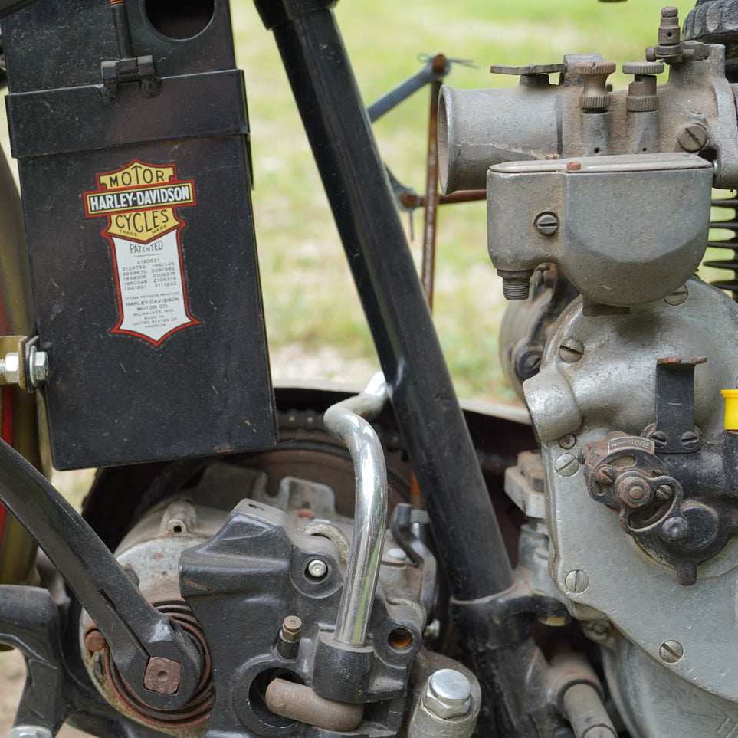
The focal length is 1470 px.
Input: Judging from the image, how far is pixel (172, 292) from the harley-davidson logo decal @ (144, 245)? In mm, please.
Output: 26 mm
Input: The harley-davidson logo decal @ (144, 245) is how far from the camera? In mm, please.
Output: 691 mm
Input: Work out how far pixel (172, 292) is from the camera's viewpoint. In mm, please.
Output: 694 mm
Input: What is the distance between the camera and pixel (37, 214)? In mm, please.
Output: 689 mm
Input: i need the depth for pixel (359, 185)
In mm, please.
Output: 729 mm
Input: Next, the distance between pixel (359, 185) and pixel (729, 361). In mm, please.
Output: 193 mm
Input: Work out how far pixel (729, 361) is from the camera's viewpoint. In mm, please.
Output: 678 mm
